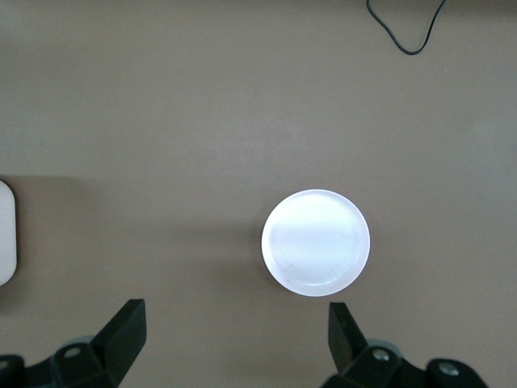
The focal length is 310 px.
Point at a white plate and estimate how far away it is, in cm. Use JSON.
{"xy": [315, 234], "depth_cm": 54.8}
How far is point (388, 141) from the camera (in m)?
0.541
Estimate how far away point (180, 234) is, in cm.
55.6
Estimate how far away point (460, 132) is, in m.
0.538
